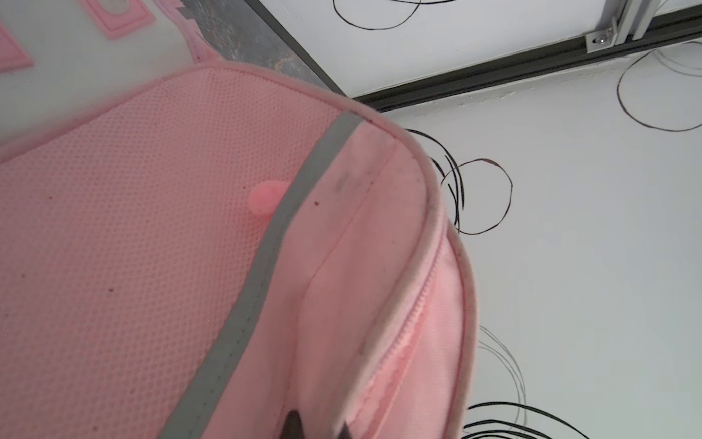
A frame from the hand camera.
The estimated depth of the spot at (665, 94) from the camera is 20.7 in.
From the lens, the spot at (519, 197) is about 22.7 in away.
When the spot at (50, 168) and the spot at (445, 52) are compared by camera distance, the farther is the spot at (445, 52).
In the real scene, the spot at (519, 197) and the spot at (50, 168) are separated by 23.5 in, point to point.
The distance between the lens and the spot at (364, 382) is 3.4 in.
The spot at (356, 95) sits 27.0 in from the camera.
